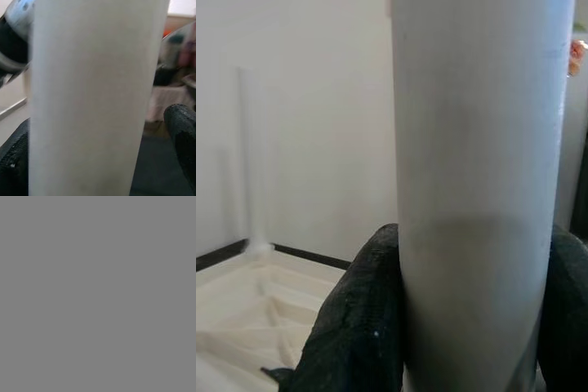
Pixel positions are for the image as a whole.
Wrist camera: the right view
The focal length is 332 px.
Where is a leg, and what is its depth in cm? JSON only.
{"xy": [477, 205], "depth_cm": 5.8}
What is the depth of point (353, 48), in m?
0.811
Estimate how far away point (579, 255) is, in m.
0.068
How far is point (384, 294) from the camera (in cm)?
6.2
